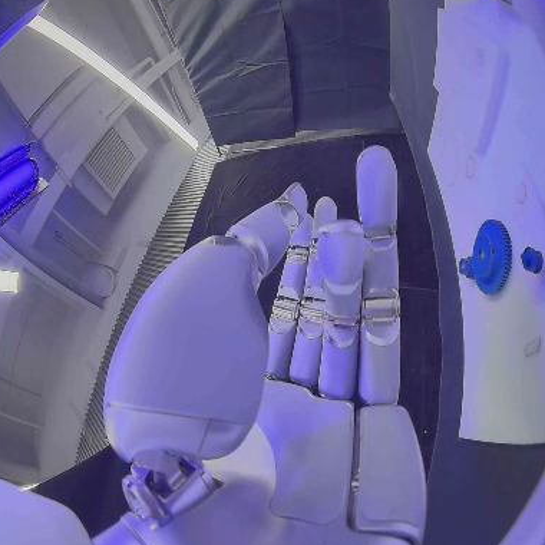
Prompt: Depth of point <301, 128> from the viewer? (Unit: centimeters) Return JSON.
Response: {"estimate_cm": 125.1}

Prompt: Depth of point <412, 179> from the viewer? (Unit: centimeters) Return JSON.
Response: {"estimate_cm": 87.9}

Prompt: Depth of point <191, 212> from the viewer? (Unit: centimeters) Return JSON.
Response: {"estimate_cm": 128.6}

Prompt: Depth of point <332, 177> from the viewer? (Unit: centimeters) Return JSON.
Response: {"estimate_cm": 102.4}

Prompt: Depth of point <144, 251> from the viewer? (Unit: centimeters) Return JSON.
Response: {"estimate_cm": 143.5}

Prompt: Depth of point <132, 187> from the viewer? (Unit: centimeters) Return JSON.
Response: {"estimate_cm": 151.2}

